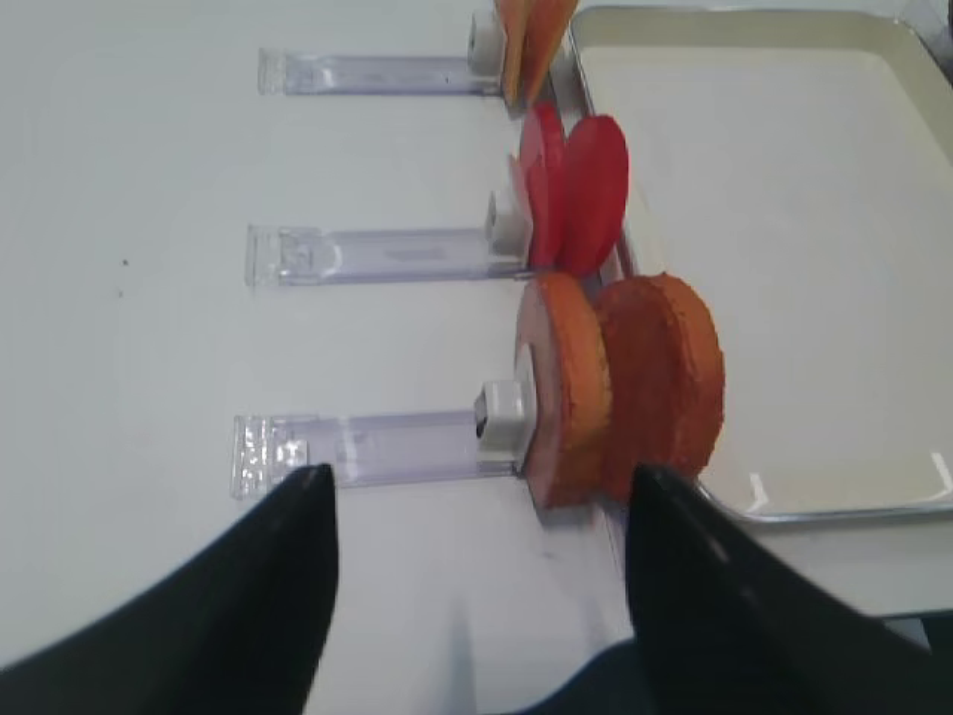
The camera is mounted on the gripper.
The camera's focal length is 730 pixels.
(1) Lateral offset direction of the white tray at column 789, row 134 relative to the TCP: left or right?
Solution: right
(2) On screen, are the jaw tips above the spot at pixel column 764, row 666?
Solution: yes
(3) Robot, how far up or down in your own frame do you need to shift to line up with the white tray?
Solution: up 1.0 cm
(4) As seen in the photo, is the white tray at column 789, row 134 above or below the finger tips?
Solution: above
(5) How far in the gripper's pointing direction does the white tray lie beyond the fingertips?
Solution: 38.6 cm
